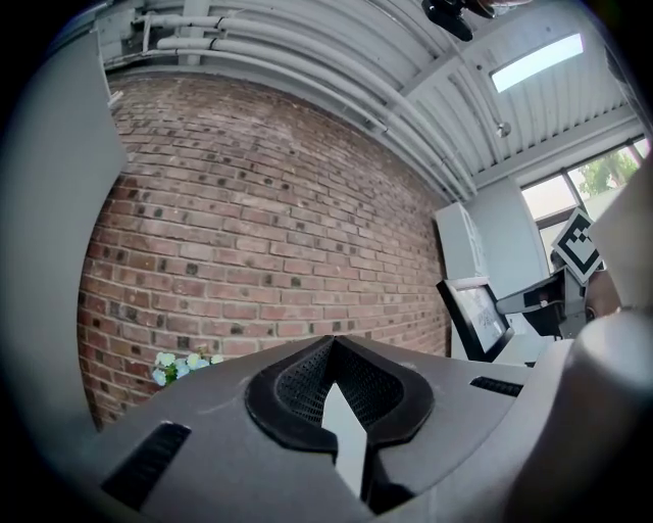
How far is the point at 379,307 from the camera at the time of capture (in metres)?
0.746

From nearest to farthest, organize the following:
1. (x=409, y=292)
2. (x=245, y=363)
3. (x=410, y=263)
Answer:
1. (x=245, y=363)
2. (x=409, y=292)
3. (x=410, y=263)

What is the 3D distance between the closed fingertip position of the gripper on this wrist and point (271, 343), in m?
0.474

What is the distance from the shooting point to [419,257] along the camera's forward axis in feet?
3.470

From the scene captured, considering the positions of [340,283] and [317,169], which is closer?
[340,283]

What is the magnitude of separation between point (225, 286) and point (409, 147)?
1792mm

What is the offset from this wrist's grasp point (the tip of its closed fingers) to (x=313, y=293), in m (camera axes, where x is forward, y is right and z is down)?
(0.482, -0.069, 0.072)

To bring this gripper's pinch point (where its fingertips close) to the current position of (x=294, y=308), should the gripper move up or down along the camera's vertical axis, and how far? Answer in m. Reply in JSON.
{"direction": "down", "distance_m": 0.119}

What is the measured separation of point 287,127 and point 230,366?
106.5 cm

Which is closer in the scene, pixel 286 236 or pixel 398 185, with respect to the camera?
pixel 286 236

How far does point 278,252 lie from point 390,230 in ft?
2.313

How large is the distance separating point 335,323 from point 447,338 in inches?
46.63

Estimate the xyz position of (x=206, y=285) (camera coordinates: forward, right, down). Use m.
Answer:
(0.413, -0.389, 0.076)

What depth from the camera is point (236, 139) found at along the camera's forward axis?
54.6 cm

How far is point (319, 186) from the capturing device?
724mm

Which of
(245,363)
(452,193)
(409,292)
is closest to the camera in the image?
(245,363)

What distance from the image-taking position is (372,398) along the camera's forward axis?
0.066 meters

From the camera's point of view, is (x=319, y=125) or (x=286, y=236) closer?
(x=286, y=236)

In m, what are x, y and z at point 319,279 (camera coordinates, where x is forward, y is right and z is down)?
(0.619, -0.038, 0.072)

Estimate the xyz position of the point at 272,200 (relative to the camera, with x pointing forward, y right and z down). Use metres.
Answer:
(0.586, -0.230, -0.248)

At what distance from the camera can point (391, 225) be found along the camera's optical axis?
37.52 inches

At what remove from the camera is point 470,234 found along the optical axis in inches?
42.68

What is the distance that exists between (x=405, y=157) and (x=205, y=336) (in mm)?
2040

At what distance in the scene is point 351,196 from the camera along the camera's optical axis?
2.693 ft

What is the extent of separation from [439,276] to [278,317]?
1.317m

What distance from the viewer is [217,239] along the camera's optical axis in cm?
45.7

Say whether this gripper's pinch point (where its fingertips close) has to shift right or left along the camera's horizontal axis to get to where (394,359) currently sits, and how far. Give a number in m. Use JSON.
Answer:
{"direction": "right", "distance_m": 0.027}
